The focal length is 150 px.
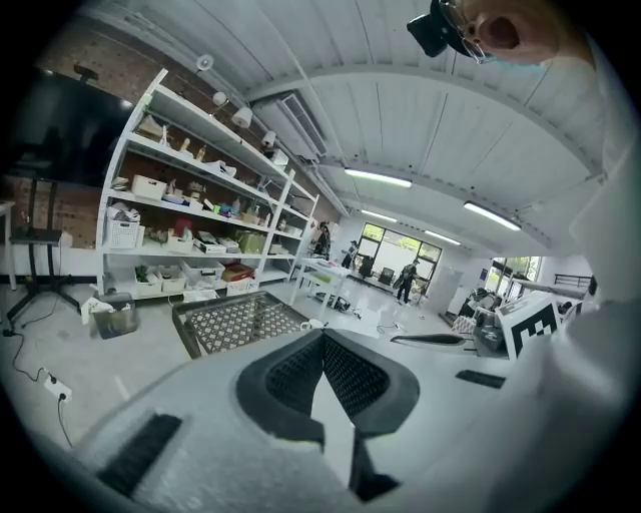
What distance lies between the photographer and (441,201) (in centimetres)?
283.9

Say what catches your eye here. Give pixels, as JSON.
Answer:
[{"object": "table", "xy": [323, 273]}]

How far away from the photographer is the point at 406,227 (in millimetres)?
5181

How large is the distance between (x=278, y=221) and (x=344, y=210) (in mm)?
3102

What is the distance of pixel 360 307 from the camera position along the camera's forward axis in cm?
327.3

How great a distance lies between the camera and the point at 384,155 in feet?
7.434

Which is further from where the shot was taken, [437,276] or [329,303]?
[437,276]

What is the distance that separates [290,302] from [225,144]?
2.361 meters

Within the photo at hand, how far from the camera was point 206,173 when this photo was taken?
138.3 centimetres

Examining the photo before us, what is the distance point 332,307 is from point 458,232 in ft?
14.185

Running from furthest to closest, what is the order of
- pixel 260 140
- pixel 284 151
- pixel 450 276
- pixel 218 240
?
pixel 450 276, pixel 284 151, pixel 260 140, pixel 218 240

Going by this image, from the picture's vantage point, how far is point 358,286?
16.787ft

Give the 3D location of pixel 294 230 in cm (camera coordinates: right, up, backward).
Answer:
(-48.6, 48.1, -285.7)

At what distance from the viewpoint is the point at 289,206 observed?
2526mm

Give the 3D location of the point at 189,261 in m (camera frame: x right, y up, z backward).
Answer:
(-1.417, -0.055, -1.345)

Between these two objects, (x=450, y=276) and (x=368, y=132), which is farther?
(x=450, y=276)

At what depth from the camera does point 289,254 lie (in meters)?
3.065

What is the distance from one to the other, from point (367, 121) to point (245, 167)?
1909mm
